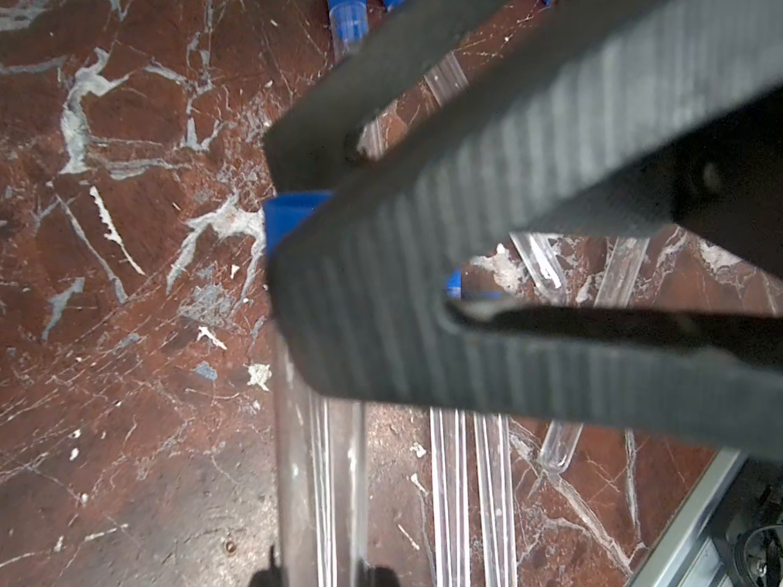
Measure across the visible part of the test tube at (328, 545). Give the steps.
Real size ≈ 1.4 cm
Edge pixels: (279, 547), (365, 544)
Size in the image = √((365 - 279)² + (547 - 544)²) = 86 px
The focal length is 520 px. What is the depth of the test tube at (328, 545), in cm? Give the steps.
Distance from the camera = focal length × real size / size in the image = 520 × 1.4 / 86 = 8.5 cm
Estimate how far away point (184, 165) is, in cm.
19.1
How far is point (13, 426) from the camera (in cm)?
16.6
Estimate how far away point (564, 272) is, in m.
0.271
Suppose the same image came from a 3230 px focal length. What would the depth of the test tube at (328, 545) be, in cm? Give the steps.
Distance from the camera = focal length × real size / size in the image = 3230 × 1.4 / 86 = 52.6 cm
